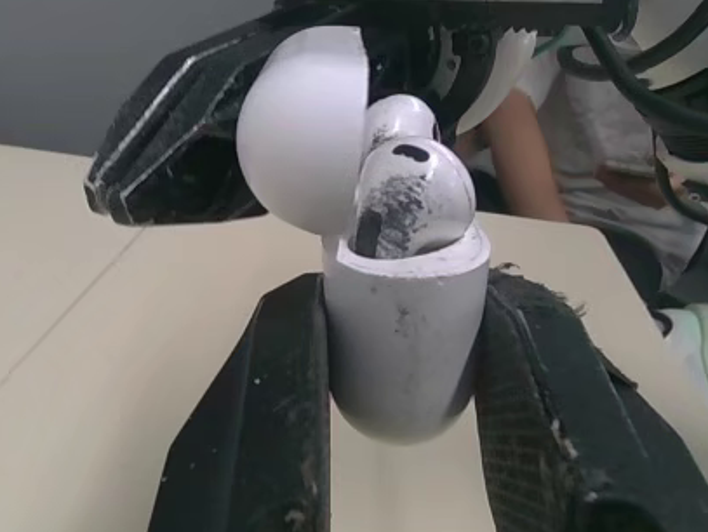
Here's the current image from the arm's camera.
Prompt: The earbud case located at x=399, y=371 and pixel x=689, y=242: distance? [centimeters] Tell me briefly.
Response: Just about 95.1 centimetres.

Prompt: ok so pixel x=689, y=242 and the lid located at x=300, y=131, which one is further away from the camera in this shot
Tell me briefly.
Response: Farther: pixel x=689, y=242

Prompt: What's the distance from my viewpoint to the earbud case located at x=399, y=371? [centimeters] Tell me briefly.
Response: Around 8.2 centimetres.

Prompt: how far is it pixel x=204, y=416 to the lid located at x=300, y=131
[centimeters] Tell me briefly.
Response: It comes to 3.4 centimetres.

Prompt: depth from camera for pixel x=253, y=452
[centimeters] Tell me briefly.
Response: Roughly 6.4 centimetres.

